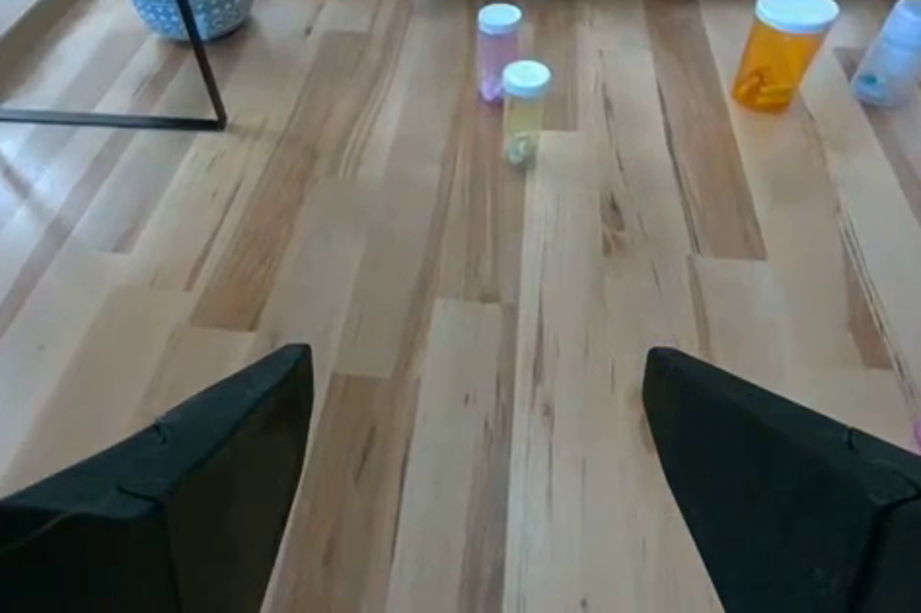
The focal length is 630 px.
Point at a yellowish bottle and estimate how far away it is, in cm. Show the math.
Pixel: (795, 10)
Endpoints: (750, 32), (809, 62)
Size in the image = √((809 − 750)² + (62 − 32)²) = 66 px
Actual size ≈ 4.0 cm
Depth = focal length × actual size ÷ size in the image = 630 × 4.0 ÷ 66 = 38.2 cm
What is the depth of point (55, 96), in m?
0.462
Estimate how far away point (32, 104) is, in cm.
45.7
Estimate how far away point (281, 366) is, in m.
0.093
